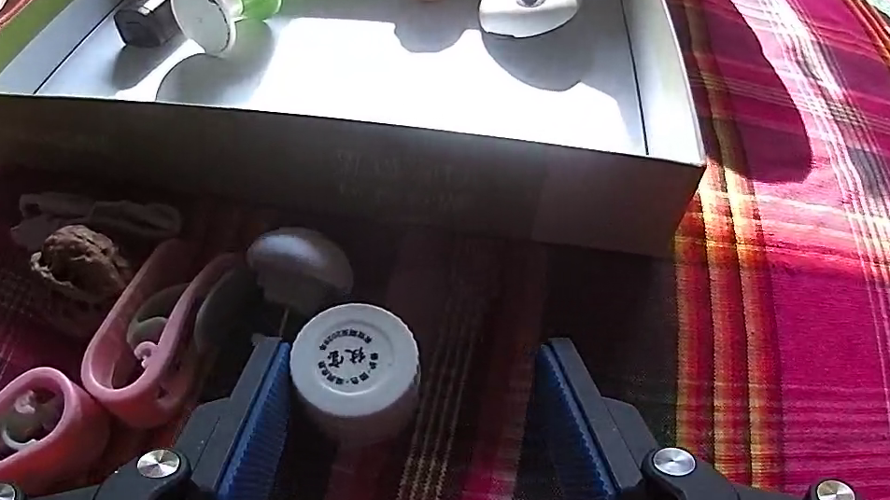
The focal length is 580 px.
**To reach the white capped bottle, which way would the shallow cardboard box near (601, 198) need to slide across the image, right or left?**
left

**Relative to where the shallow cardboard box near (601, 198) is in the frame, is the white capped bottle up or down?**
down

**Is the white capped bottle more than 0.01 metres wide from edge to edge?**
Yep.

